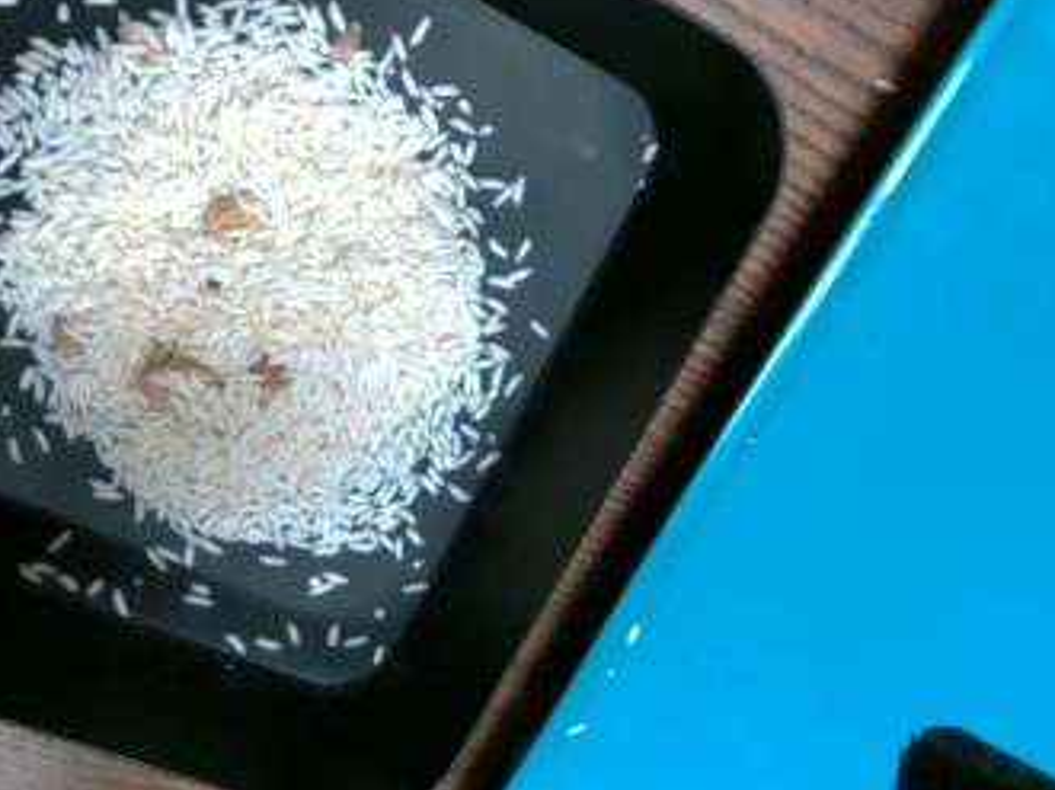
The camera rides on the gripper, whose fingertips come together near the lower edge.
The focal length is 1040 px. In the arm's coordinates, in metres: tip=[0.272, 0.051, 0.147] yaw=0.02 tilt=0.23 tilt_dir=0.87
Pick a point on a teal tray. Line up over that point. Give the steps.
Teal tray: at (1043, 529)
Going straight down, the gripper lands at: (299, 371)
Error right in the picture: about 0.205 m
Error up in the picture: about -0.054 m
Picture right, in the arm's axes = (cos(yaw), sin(yaw)) = (cos(0.02), sin(0.02)) = (1.000, 0.020)
Picture up, in the arm's axes = (-sin(yaw), cos(yaw)) = (-0.020, 1.000)
Move = error right * picture right + error up * picture up = 0.205 * (1.000, 0.020) + (-0.054) * (-0.020, 1.000) = (0.206, -0.050) m
New position = tip + move = (0.272, 0.051) + (0.206, -0.050) = (0.478, 0.001) m
Distance to move = sqrt(0.206^2 + (-0.050)^2) = 0.212 m
Lined up before the move (within 0.02 m)? 0.212 >= 0.02, so no
